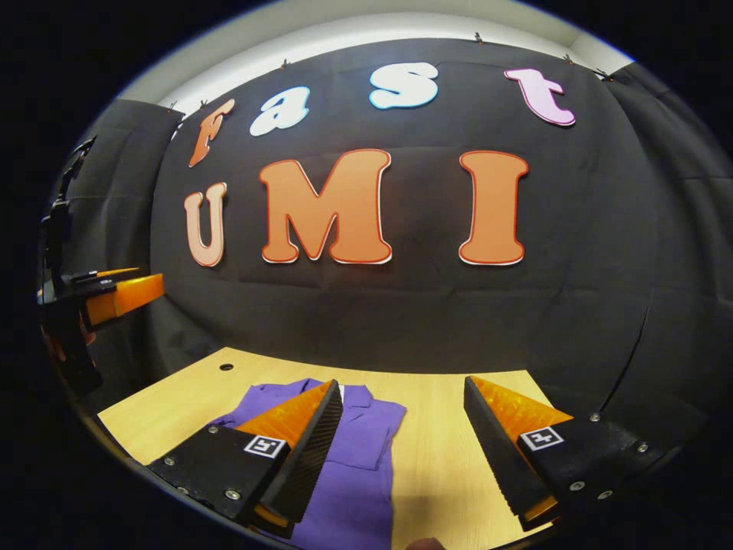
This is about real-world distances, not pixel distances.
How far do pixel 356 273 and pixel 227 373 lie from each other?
1.837 ft

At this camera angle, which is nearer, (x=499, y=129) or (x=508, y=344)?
(x=499, y=129)

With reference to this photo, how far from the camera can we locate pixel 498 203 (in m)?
0.478

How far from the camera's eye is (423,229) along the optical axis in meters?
0.536

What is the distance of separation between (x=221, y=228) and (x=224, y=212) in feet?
0.180

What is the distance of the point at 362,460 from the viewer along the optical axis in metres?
0.312

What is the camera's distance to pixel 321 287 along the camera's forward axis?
2.111 ft

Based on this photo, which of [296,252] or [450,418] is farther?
[296,252]

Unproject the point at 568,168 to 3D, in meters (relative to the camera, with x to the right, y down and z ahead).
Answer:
(0.494, -0.317, 0.401)

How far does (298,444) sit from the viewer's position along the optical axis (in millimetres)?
75

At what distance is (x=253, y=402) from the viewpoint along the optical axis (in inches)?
18.95

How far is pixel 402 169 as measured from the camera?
50.6cm

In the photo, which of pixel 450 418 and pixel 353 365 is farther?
pixel 353 365

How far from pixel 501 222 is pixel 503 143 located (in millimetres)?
225

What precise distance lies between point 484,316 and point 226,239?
794 mm

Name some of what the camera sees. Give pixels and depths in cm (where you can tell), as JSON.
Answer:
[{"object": "garment", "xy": [357, 489]}, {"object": "table", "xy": [438, 435], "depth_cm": 38.7}]

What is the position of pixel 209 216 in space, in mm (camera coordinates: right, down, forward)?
(-533, -224, 681)

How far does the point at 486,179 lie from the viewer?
1.534 ft
